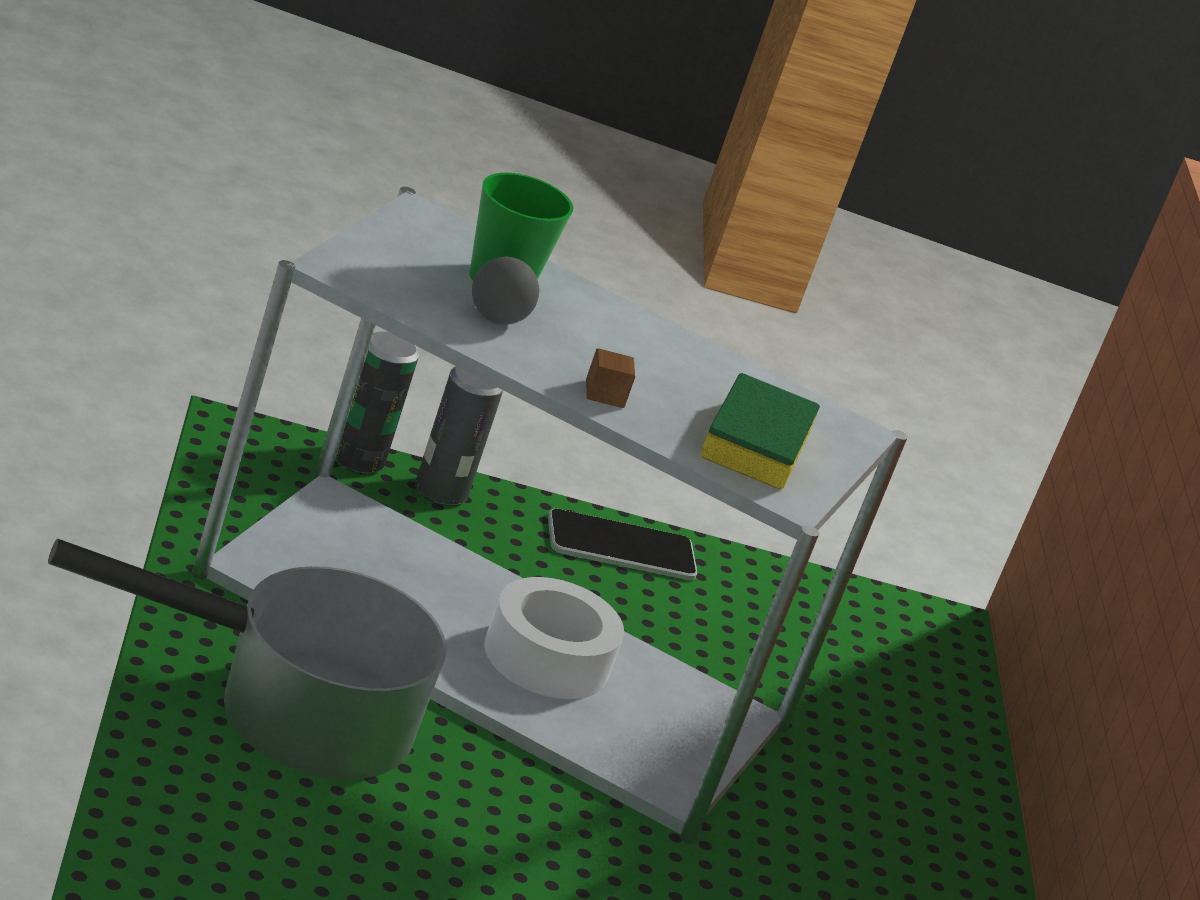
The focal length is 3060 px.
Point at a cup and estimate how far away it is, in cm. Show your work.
Location: (518, 220)
Opposite edges: (477, 224), (559, 236)
Size in pixels = sqrt((559 - 477)^2 + (236 - 224)^2) = 83 px
True size: about 7.0 cm
Depth = focal length * true size / size in pixels = 3060 * 7.0 / 83 = 258.1 cm
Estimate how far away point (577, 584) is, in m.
2.877
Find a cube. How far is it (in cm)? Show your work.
Location: (610, 378)
Opposite edges: (604, 403), (616, 353)
Size in pixels = sqrt((616 - 604)^2 + (403 - 353)^2) = 51 px
True size: about 4.2 cm
Depth = focal length * true size / size in pixels = 3060 * 4.2 / 51 = 252.0 cm
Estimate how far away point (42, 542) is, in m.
4.011
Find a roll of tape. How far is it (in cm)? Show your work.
Location: (544, 654)
Opposite edges: (492, 617), (614, 658)
Size in pixels = sqrt((614 - 492)^2 + (658 - 617)^2) = 129 px
True size: about 11.3 cm
Depth = focal length * true size / size in pixels = 3060 * 11.3 / 129 = 268.0 cm
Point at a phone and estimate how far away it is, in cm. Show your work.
Location: (621, 544)
Opposite edges: (549, 529), (694, 560)
Size in pixels = sqrt((694 - 549)^2 + (560 - 529)^2) = 148 px
True size: about 14.6 cm
Depth = focal length * true size / size in pixels = 3060 * 14.6 / 148 = 301.9 cm
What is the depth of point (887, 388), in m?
5.119
